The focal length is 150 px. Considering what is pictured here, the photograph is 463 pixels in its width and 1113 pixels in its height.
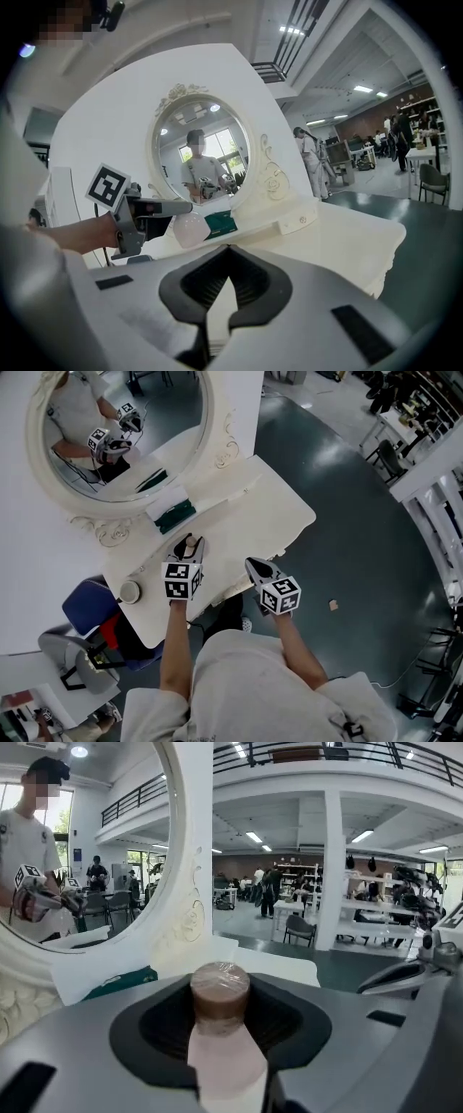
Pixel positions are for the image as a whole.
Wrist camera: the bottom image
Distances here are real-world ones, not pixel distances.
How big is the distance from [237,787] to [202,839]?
230.4cm

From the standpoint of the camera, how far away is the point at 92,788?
236.0 cm

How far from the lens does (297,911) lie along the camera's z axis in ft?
9.467

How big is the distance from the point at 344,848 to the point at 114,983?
245.7cm

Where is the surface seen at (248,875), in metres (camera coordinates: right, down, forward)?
(0.603, -1.750, 4.920)

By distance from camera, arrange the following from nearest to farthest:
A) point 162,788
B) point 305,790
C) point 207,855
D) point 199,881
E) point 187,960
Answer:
point 187,960 < point 199,881 < point 207,855 < point 305,790 < point 162,788

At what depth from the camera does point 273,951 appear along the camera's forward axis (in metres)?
2.206

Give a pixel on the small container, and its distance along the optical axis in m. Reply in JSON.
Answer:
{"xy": [221, 1001], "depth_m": 0.082}

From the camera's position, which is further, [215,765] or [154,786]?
[154,786]

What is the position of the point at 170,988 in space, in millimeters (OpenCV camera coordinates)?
(-33, 35, 78)

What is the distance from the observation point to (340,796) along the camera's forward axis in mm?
1422

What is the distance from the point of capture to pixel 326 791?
1.390 meters

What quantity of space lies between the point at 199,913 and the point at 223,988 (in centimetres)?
41.9

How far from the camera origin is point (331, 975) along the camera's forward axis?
5.229 ft

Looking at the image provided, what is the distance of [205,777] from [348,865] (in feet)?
9.162

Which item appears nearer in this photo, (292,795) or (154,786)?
(292,795)

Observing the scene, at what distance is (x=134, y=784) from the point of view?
2525mm

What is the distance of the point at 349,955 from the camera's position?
2012 mm
